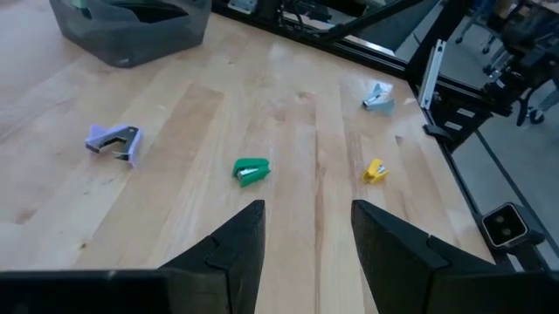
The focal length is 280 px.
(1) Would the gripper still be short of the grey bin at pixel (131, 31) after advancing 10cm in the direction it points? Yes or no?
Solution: Yes
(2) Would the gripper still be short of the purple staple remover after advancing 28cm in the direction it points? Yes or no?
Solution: No
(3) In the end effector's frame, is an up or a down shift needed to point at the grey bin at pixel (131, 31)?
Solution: Up
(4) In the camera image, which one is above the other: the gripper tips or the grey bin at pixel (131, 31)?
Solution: The grey bin at pixel (131, 31)
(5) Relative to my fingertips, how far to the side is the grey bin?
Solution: Left by 20.1cm
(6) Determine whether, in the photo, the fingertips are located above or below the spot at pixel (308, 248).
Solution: Above
